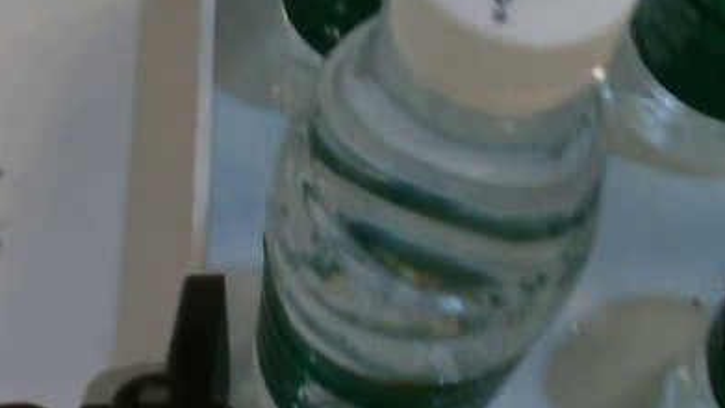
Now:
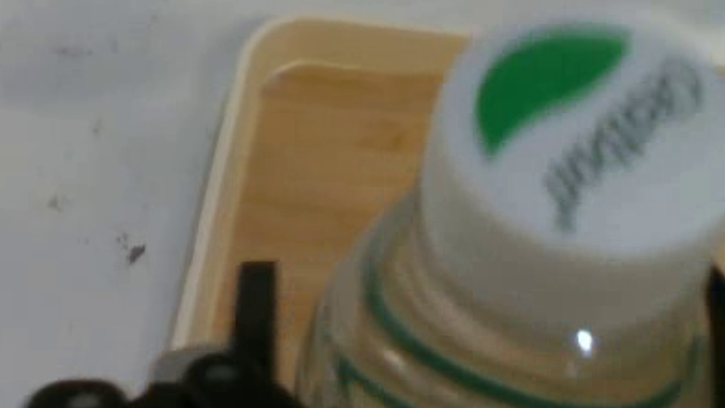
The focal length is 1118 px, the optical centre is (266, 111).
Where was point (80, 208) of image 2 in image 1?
out of view
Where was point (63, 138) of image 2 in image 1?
out of view
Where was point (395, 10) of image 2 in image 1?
out of view
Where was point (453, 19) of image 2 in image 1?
out of view
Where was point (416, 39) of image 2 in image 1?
out of view
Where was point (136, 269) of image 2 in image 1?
out of view
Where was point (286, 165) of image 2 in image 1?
out of view
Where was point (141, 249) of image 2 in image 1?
out of view
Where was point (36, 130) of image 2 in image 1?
out of view
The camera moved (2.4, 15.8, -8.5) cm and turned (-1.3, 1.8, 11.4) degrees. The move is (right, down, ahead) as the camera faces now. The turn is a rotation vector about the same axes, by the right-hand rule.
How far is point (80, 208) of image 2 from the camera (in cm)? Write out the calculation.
In image 1: out of view, so can't triangulate
Estimated depth ≈ 33.2 cm
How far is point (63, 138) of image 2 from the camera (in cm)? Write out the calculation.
In image 1: out of view, so can't triangulate
Estimated depth ≈ 34.4 cm
